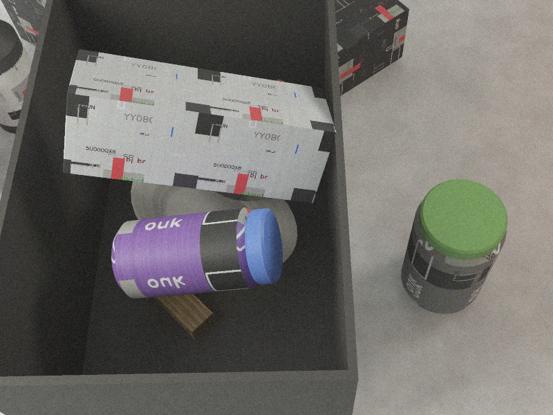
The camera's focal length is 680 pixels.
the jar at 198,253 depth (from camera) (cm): 51.1
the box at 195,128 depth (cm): 51.2
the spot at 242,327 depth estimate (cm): 68.2
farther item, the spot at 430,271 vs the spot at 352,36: spot at 352,36
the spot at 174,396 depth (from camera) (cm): 46.8
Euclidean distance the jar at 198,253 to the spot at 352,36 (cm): 36.8
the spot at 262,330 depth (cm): 68.0
